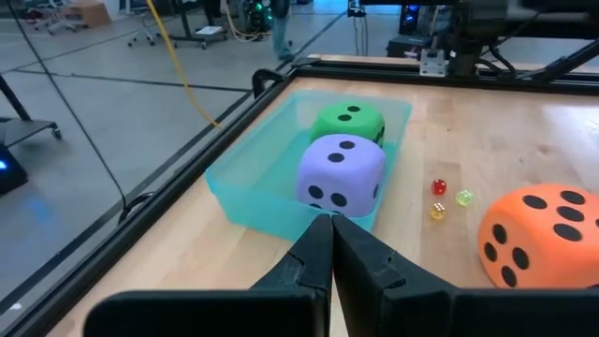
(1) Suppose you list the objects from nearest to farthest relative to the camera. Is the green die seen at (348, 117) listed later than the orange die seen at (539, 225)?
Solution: Yes.
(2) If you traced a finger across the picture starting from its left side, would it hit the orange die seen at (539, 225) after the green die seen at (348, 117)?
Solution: Yes.
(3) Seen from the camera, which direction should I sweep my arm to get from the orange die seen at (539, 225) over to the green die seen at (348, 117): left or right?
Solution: Left.
